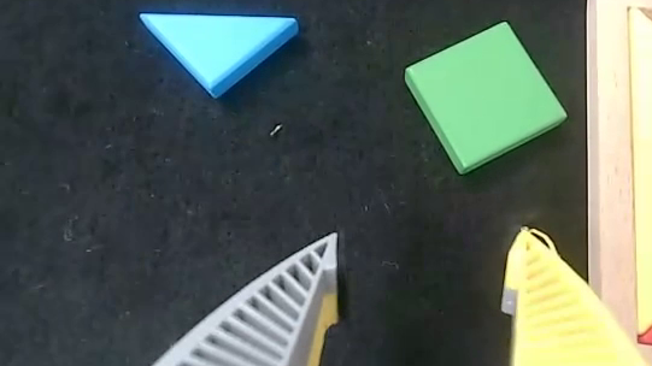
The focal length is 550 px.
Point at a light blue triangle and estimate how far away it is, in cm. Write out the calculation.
Location: (217, 42)
Opposite edges: (217, 96), (219, 16)
Apparent size = √((219 - 217)² + (96 - 16)²) = 80 px
True size ≈ 2.5 cm
Depth = focal length × true size / apparent size = 550 × 2.5 / 80 = 17.2 cm
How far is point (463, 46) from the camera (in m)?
0.163
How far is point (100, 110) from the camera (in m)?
0.166
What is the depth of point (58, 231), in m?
0.157
